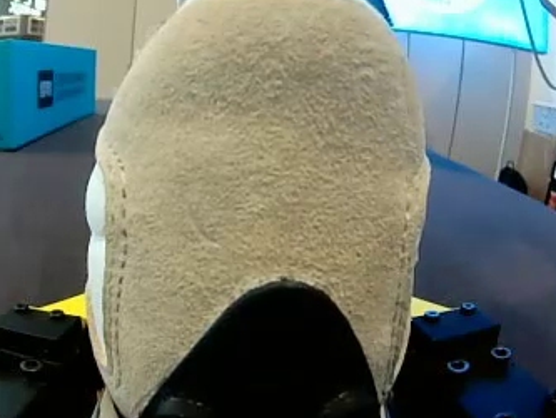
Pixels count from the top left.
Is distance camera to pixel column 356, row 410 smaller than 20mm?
no
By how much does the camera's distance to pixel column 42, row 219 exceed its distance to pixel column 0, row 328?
154mm
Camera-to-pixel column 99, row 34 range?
2078mm
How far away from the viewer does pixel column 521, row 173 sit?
2442mm
